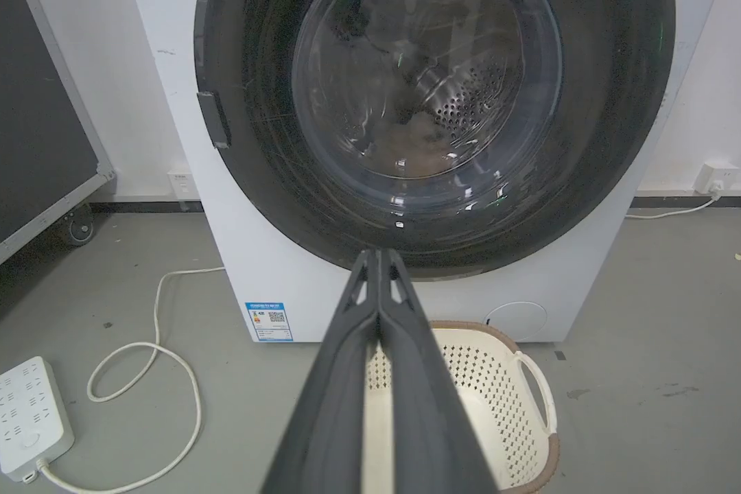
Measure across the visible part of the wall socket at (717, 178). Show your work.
True size ≈ 11.2 cm
Edge pixels: (696, 178), (735, 178)
Size in the image = 735 - 696 = 39 px
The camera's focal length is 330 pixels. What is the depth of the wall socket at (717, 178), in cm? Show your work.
Depth = focal length · true size / size in the image = 330 · 11.2 / 39 = 94.8 cm
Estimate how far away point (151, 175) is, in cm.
104.5
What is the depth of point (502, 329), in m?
0.619
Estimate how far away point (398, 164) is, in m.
0.472
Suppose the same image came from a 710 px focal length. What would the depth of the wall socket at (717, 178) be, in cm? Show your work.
Depth = focal length · true size / size in the image = 710 · 11.2 / 39 = 203.9 cm
